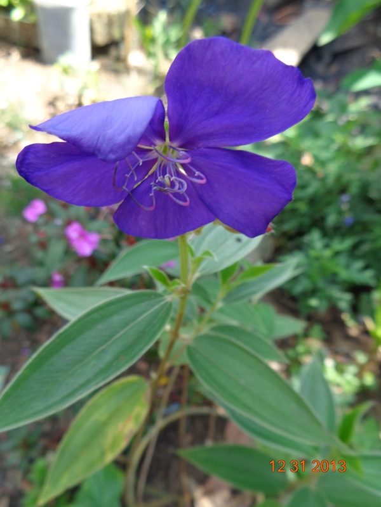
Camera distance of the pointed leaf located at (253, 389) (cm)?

20.3 cm.

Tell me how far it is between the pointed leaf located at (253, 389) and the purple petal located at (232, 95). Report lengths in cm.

11.1 cm.

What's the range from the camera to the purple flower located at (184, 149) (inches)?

6.3 in.

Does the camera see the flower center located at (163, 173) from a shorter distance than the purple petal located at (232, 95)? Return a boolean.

False

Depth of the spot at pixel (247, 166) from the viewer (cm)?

15.1 cm.

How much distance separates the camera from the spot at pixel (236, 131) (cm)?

14.8 cm.

